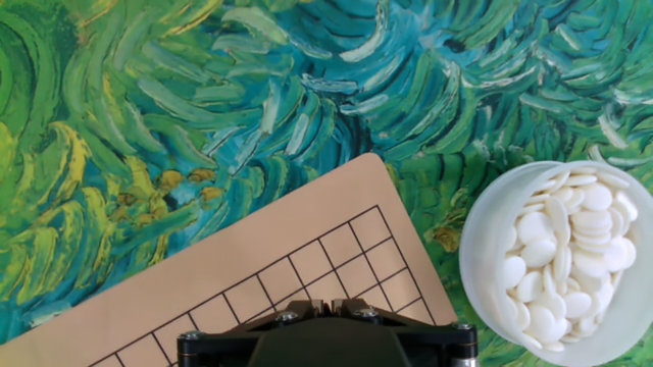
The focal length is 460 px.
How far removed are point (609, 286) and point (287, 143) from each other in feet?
0.766

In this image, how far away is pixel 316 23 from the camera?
293 mm

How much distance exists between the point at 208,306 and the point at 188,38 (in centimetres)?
16.1

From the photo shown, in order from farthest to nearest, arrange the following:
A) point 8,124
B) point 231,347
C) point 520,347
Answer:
point 520,347 > point 8,124 > point 231,347

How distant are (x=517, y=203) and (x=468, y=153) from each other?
2.34 inches

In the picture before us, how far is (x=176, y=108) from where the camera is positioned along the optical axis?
0.897 feet

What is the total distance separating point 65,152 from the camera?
0.850ft

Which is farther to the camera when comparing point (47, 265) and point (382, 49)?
point (382, 49)

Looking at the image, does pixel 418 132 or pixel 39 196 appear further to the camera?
pixel 418 132

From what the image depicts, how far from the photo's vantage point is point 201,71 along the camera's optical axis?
0.906ft

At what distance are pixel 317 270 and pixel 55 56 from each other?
19.7cm

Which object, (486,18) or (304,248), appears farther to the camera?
(486,18)

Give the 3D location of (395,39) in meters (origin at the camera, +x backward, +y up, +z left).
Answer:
(-0.307, 0.100, -0.043)

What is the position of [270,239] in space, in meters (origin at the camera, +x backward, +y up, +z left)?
(-0.291, -0.031, 0.038)

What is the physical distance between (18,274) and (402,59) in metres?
0.264

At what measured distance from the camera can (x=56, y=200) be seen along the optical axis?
10.19 inches

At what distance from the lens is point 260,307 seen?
0.290m

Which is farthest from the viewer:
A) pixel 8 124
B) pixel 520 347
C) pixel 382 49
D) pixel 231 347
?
pixel 520 347

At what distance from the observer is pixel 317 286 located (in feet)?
0.983

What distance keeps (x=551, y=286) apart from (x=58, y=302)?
289 millimetres

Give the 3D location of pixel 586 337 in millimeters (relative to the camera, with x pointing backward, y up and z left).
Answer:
(-319, -102, -177)

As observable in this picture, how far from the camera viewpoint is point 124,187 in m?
0.268

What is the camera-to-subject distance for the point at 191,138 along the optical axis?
0.907ft
